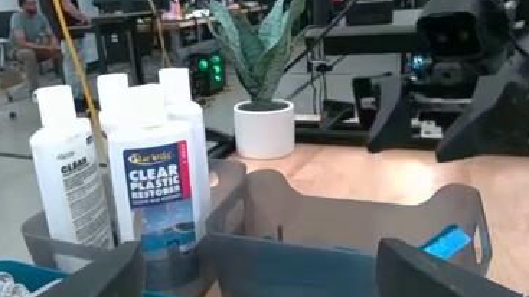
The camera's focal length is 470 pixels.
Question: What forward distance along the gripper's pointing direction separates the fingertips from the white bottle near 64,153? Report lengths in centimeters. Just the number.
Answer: 24.6

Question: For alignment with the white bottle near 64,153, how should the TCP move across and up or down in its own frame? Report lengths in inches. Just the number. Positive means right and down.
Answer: -5.0, 2.1

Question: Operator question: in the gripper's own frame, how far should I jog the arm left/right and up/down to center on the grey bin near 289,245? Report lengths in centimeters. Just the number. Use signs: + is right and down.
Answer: 3.9, 9.6

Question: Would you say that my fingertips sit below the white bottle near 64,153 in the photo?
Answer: yes

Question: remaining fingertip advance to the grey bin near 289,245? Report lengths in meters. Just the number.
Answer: 0.180

